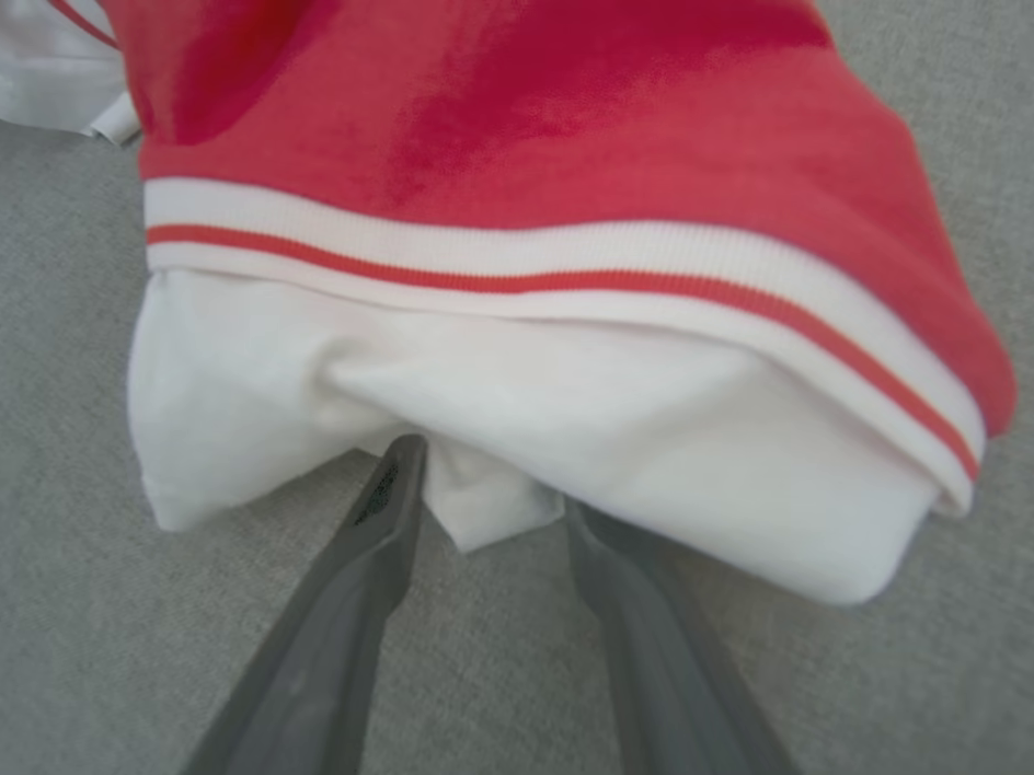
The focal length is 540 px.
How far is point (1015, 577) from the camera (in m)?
0.08
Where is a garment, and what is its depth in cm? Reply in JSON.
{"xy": [547, 236], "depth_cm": 8.7}
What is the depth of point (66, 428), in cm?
12.8
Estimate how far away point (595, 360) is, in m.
0.07
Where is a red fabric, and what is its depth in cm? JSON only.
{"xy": [532, 113], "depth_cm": 9.3}
